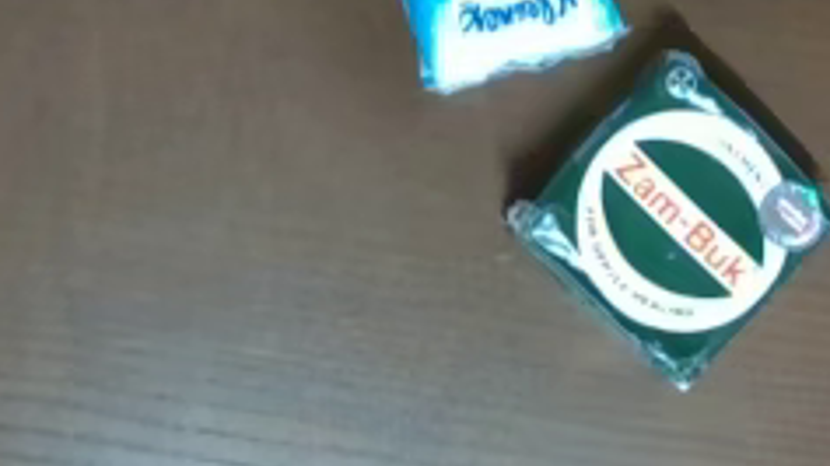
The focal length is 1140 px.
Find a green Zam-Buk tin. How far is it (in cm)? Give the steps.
Position in the image: (681, 215)
Opposite edges: (593, 304), (761, 131)
Span in pixels = √((761 - 593)² + (304 - 131)²) = 241 px
Real span ≈ 6.2 cm
Distance = focal length · real span / span in pixels = 1140 · 6.2 / 241 = 29.3 cm
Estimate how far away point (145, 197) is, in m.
0.297
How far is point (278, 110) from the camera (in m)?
0.301
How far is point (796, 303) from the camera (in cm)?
31.9
